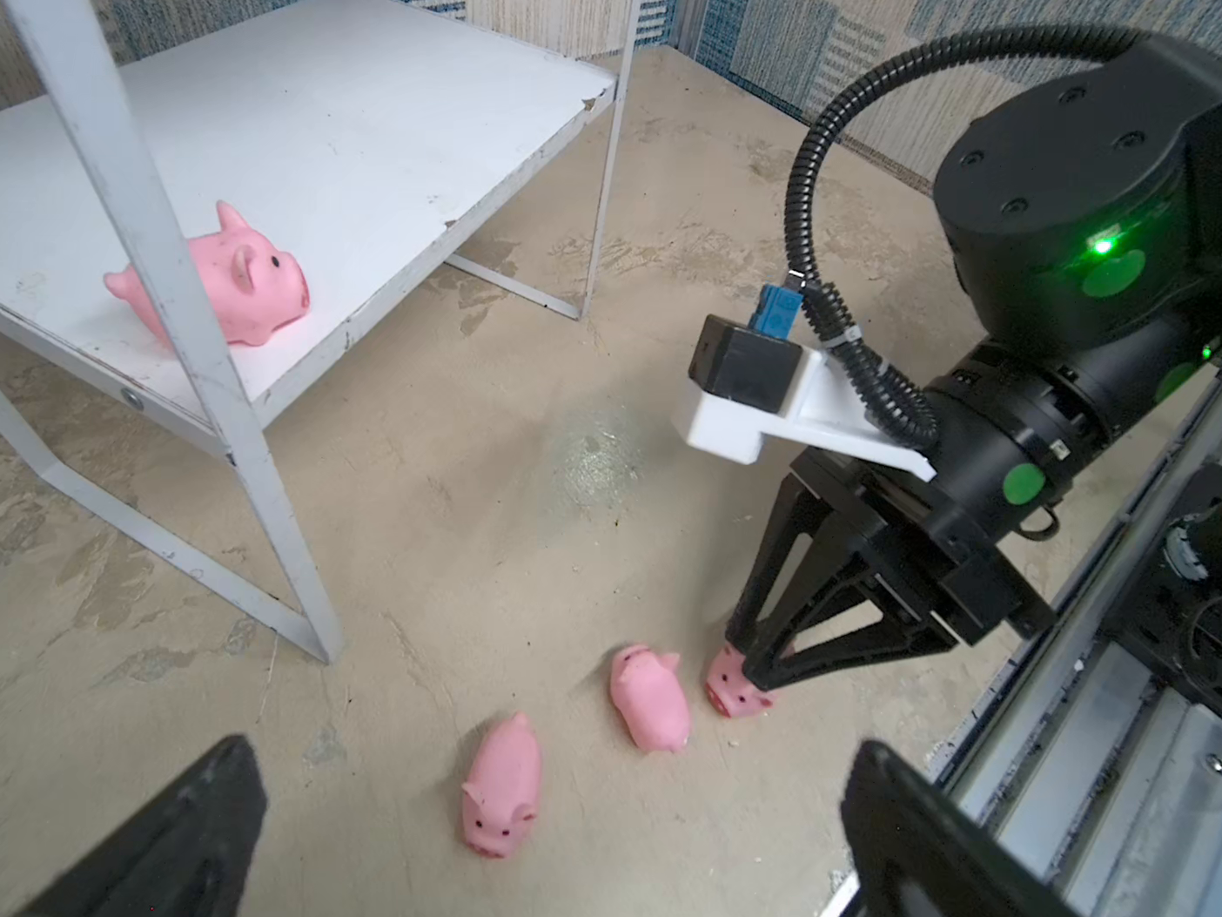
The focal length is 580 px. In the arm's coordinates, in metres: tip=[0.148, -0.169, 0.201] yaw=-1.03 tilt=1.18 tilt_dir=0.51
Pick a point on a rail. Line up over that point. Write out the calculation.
Rail: at (1070, 706)
Spot straight below the gripper: (508, 904)
Gap right in the picture ≈ 0.300 m
Gap up in the picture ≈ 0.081 m
Picture right, in the arm's axes = (cos(yaw), sin(yaw)) = (cos(-1.03), sin(-1.03)) = (0.515, -0.857)
Picture up, in the arm's axes = (-sin(yaw), cos(yaw)) = (0.857, 0.515)
Move = gap right × picture right + gap up × picture up = 0.300 × (0.515, -0.857) + 0.081 × (0.857, 0.515) = (0.224, -0.215) m
New position = tip + move = (0.148, -0.169) + (0.224, -0.215) = (0.372, -0.384) m
Length of the move = √(0.224² + (-0.215)²) = 0.310 m
Already lined up (within 0.02 m)? 0.310 ≥ 0.02, so no
